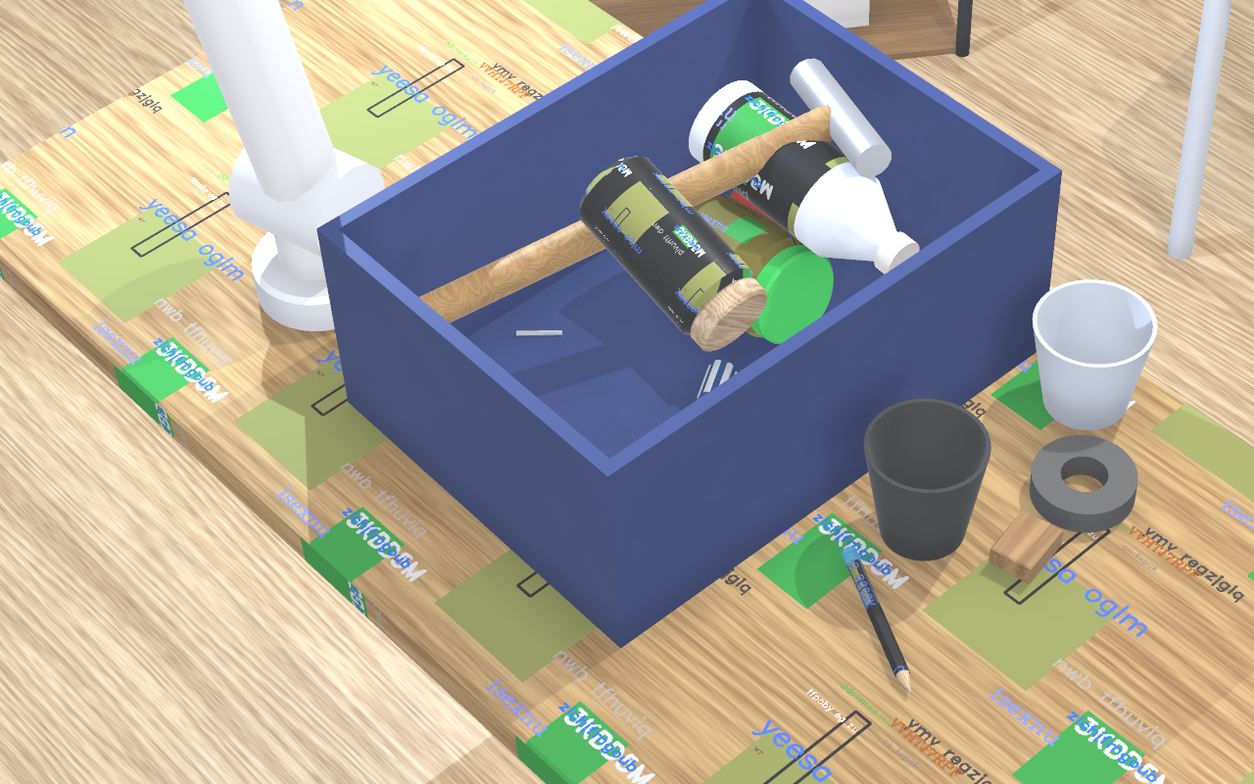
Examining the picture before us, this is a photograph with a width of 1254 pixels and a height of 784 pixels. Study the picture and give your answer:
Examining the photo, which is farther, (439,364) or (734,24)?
(734,24)

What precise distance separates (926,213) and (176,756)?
1065 millimetres

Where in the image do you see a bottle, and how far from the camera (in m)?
(802, 181), 1.758 m

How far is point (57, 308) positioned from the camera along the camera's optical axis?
6.314 ft

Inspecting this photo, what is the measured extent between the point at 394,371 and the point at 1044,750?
0.499 m

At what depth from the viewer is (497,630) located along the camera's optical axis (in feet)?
5.570

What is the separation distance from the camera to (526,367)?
6.092 ft

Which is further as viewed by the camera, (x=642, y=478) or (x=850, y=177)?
(x=850, y=177)

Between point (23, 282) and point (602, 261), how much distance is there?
1.443 ft

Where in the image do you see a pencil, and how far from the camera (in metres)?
(877, 616), 1.679 metres

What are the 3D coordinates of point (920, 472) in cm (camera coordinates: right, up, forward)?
(19.8, -5.5, 174.4)

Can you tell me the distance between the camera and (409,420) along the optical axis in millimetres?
1770

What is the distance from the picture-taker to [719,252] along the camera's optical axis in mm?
1687

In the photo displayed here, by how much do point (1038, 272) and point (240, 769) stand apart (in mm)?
1093

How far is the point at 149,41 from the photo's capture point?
3.308m

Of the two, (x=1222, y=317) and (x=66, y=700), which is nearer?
(x=66, y=700)

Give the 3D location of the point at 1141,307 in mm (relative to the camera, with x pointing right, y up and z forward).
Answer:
(353, 58, 1772)

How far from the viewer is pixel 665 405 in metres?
1.825

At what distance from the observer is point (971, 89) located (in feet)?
10.408
